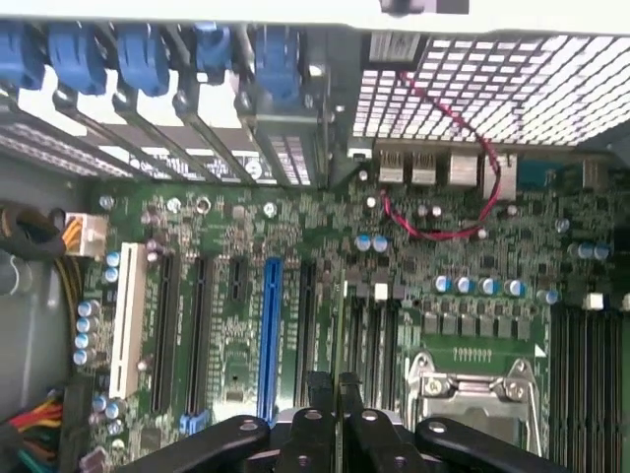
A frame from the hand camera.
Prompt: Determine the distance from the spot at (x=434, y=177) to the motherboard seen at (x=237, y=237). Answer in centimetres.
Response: 11.9 cm

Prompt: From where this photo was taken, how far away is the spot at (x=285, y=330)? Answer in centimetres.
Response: 22.9 cm

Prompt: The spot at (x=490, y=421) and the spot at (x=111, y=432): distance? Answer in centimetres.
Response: 21.9 cm

